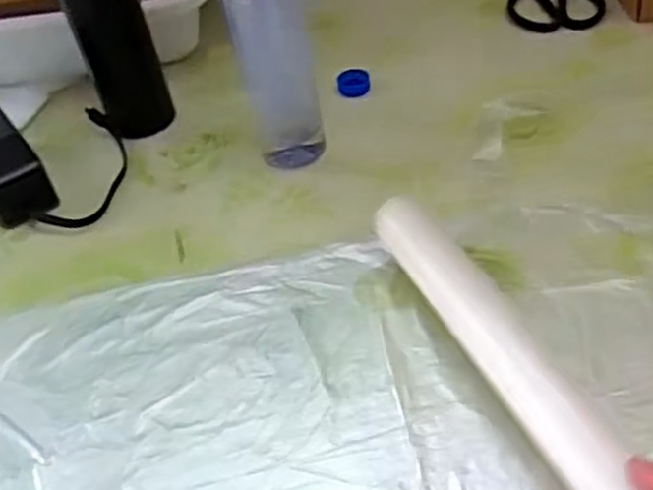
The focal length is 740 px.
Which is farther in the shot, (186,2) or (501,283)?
(186,2)

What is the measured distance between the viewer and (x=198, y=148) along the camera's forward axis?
690 mm

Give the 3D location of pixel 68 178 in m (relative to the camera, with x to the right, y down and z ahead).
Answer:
(-0.225, -0.058, 0.664)

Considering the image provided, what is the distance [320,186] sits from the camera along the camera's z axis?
629 millimetres

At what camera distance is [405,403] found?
0.47 metres

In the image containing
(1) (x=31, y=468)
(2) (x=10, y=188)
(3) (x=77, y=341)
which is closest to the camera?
(1) (x=31, y=468)

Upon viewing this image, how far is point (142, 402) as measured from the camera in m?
0.50

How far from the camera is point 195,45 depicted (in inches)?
31.13

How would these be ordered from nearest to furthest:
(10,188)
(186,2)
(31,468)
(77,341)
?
1. (31,468)
2. (77,341)
3. (10,188)
4. (186,2)

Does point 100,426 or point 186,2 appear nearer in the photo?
point 100,426

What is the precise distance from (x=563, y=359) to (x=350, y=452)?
0.15m

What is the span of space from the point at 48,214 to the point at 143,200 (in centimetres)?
7.8

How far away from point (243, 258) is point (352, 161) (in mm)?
136

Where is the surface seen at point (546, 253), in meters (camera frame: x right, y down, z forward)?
(0.161, 0.006, 0.536)

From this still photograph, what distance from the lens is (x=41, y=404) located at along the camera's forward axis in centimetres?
51.2

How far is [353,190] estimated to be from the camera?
62.2 cm

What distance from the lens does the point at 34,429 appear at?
49.7 centimetres

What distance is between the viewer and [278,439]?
0.47 m

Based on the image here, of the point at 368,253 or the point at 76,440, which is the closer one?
the point at 76,440

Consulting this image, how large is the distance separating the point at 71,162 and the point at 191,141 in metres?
0.11

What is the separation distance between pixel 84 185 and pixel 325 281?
0.25m

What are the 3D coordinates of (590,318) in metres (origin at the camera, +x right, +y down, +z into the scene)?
(0.178, 0.050, 0.493)

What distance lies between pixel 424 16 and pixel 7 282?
47.7 cm
